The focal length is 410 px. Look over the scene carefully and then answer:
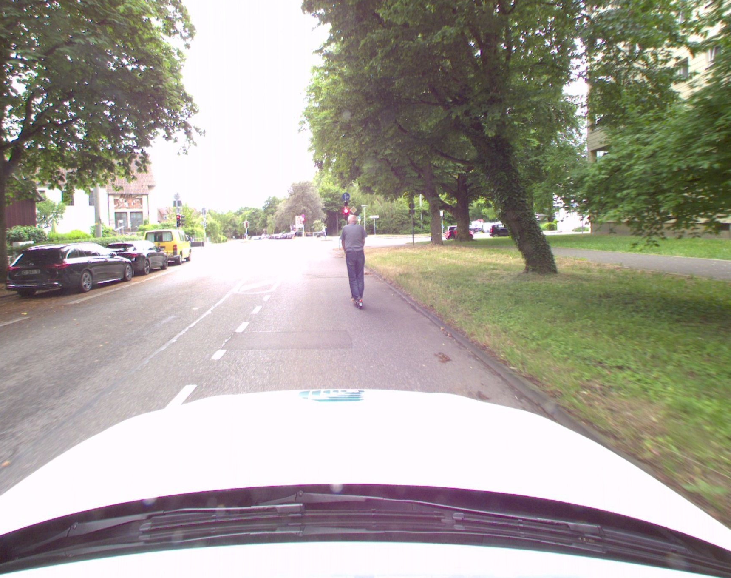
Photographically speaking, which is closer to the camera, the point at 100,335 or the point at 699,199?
the point at 699,199

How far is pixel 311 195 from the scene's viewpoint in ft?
222

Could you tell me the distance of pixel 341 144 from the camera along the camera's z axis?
1180cm

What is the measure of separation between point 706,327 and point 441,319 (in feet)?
10.6

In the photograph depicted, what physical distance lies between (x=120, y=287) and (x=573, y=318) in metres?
12.2

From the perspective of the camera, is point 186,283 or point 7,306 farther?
point 186,283

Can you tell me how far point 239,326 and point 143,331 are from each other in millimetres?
1497

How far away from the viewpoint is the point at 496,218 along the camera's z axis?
32.5 feet

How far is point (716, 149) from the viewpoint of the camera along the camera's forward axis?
4553 millimetres

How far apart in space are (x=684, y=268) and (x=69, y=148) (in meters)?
17.5

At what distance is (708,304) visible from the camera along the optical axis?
6469 millimetres

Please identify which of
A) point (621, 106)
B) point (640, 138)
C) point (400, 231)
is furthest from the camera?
point (400, 231)

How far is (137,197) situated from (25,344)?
5858 cm

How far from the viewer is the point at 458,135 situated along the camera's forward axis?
30.6ft

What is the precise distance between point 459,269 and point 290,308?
5447mm

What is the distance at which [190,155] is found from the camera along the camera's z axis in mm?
13796

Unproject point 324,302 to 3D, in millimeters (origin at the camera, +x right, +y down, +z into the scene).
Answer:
(-947, 258, 9082)

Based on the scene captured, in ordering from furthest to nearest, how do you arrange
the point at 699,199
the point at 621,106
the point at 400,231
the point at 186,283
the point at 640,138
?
the point at 400,231 → the point at 186,283 → the point at 621,106 → the point at 640,138 → the point at 699,199

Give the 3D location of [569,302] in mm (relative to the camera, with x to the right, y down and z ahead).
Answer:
(3175, 167, 6960)

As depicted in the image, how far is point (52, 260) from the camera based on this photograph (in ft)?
33.9

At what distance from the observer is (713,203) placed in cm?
462

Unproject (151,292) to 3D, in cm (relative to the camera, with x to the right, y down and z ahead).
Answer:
(-589, 10, 1084)

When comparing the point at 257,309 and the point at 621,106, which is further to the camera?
the point at 257,309
